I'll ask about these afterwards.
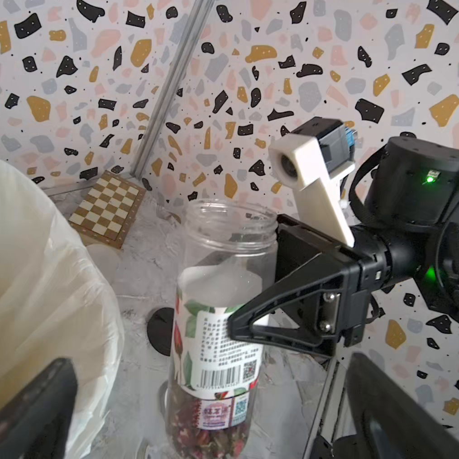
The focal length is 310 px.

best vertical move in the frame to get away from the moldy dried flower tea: up
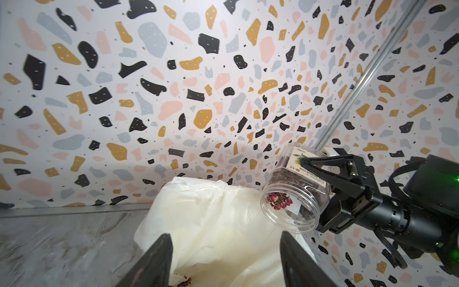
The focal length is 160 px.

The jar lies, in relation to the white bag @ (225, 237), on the right side of it in the image.
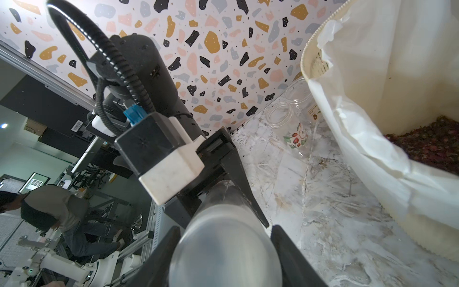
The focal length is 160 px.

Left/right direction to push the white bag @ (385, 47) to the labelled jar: left.
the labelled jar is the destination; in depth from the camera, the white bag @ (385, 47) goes farther
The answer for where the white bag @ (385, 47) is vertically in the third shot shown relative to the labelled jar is up.
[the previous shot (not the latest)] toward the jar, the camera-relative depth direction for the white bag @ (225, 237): closer
